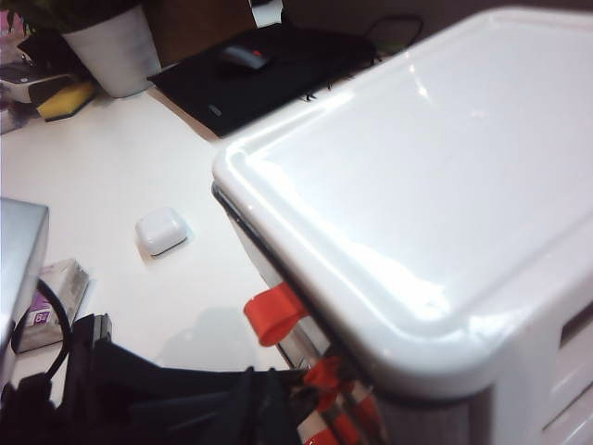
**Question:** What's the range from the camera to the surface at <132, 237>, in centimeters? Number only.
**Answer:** 43.8

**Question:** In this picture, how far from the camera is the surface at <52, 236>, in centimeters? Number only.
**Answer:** 48.5

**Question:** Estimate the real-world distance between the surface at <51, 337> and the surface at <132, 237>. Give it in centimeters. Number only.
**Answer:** 12.8

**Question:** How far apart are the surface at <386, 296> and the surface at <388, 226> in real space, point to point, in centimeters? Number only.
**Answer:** 2.5

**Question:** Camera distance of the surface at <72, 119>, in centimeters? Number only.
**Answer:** 81.4

